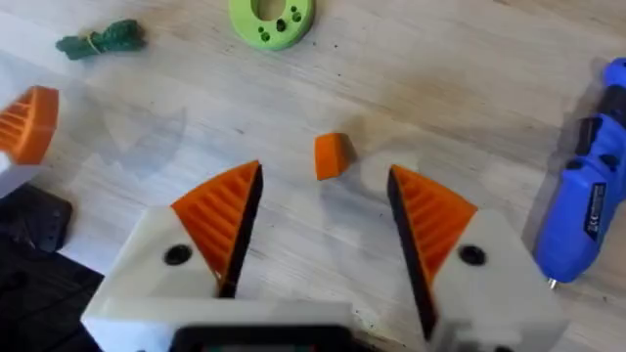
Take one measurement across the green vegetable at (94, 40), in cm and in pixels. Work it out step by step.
True size ~ 10.1 cm
Edges: (56, 46), (144, 33)
Apparent size = sqrt((144 - 56)**2 + (46 - 33)**2) = 89 px
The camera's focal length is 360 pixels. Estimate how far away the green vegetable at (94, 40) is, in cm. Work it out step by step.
Depth = focal length * true size / apparent size = 360 * 10.1 / 89 = 40.9 cm
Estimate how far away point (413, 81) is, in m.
0.38
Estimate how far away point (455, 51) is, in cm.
36.6
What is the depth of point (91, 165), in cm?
44.8
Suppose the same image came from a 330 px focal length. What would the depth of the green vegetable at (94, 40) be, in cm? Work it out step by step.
Depth = focal length * true size / apparent size = 330 * 10.1 / 89 = 37.4 cm
